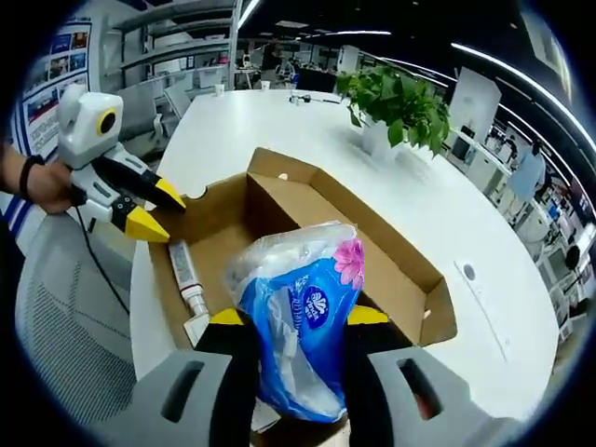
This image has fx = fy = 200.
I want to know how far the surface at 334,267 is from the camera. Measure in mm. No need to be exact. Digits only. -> 88
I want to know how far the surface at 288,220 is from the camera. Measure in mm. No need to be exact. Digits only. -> 221
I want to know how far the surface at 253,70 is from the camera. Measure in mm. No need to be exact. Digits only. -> 3819
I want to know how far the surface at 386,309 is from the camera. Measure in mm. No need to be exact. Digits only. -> 157
